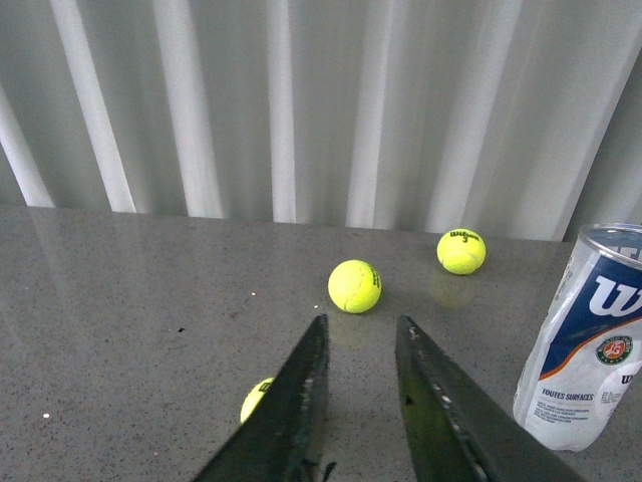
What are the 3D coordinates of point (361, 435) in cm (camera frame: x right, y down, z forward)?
(3.8, 17.6, 37.2)

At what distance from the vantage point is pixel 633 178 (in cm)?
64.3

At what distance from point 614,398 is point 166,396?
40.9 centimetres

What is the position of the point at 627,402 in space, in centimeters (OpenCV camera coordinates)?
(32.3, 16.3, 41.7)

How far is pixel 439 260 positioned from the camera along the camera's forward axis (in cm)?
60.9

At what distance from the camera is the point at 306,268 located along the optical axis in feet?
1.979

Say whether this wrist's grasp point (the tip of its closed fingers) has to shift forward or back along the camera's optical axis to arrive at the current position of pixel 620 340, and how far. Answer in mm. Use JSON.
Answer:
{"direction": "forward", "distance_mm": 202}

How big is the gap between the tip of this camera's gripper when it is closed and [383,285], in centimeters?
48.2

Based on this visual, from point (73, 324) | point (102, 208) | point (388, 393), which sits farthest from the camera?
point (102, 208)

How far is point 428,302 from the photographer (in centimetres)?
54.7

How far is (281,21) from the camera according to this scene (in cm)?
53.9

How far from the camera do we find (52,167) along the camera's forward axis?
71.5 cm

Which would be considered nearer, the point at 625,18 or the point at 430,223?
the point at 625,18

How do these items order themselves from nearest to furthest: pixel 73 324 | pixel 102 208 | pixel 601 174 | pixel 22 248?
pixel 73 324
pixel 22 248
pixel 601 174
pixel 102 208

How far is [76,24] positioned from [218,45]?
0.623 ft

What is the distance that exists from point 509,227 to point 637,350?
44.7 cm

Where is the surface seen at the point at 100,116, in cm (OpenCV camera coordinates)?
(-34.4, -20.3, 62.2)

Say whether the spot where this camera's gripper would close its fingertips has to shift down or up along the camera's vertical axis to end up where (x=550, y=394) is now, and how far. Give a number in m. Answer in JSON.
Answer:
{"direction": "down", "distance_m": 0.104}

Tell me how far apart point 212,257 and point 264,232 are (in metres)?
0.111

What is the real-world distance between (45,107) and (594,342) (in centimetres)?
81.6

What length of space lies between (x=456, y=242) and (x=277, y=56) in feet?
1.221

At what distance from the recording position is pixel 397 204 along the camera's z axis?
0.705 metres

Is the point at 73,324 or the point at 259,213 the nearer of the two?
the point at 73,324

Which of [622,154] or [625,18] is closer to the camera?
[625,18]

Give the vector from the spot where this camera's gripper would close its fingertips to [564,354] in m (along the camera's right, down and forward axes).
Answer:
(0.188, 0.066, 0.218)

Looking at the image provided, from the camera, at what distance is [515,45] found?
1.807 ft

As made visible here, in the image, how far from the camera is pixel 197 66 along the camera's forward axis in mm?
581
